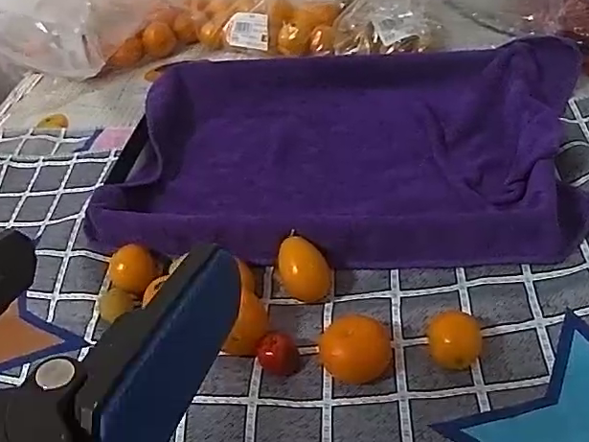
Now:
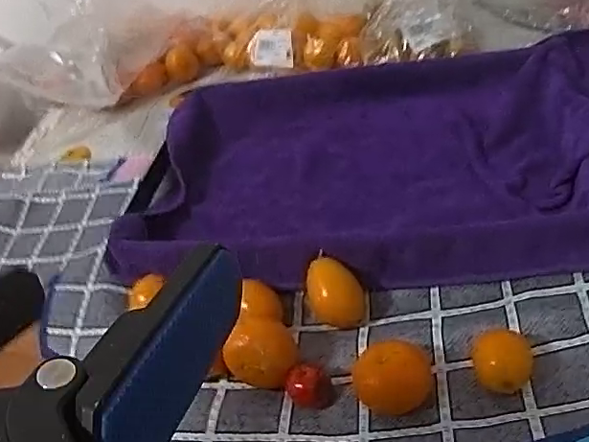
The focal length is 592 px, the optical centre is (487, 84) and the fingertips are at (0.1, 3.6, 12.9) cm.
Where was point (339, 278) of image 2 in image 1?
[309, 256]
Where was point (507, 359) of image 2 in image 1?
[459, 338]
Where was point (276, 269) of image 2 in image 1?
[249, 245]
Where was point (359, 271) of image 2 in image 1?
[327, 251]
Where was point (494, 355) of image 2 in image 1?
[448, 334]
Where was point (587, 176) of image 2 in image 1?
[540, 177]
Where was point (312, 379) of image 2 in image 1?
[282, 348]
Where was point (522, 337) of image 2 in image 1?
[473, 320]
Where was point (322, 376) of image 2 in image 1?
[290, 345]
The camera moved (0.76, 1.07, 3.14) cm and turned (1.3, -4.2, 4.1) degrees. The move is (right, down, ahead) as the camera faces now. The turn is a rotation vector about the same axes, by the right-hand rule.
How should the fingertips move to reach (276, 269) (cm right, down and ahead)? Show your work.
Same point in image 1: (249, 245)
Lens distortion: too large to triangulate
Depth by eye ≈ 32.8 cm
Right of the camera ≈ -12.7 cm
Down from the camera ≈ 11.1 cm
From the fingertips = (right, down, depth) - fingertips = (-12.7, 11.1, 32.8) - (0.1, 3.6, 12.9) = (-12.8, 7.5, 19.9) cm
Is that point where the fingertips would close? no
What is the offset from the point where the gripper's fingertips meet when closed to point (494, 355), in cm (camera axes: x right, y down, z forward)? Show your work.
Same point in image 1: (448, 334)
Lens distortion: too large to triangulate
Depth by eye ≈ 26.8 cm
Right of the camera ≈ 0.3 cm
Down from the camera ≈ 13.2 cm
From the fingertips = (right, down, depth) - fingertips = (0.3, 13.2, 26.8) - (0.1, 3.6, 12.9) = (0.2, 9.6, 13.9) cm
Is that point where the fingertips would close? no
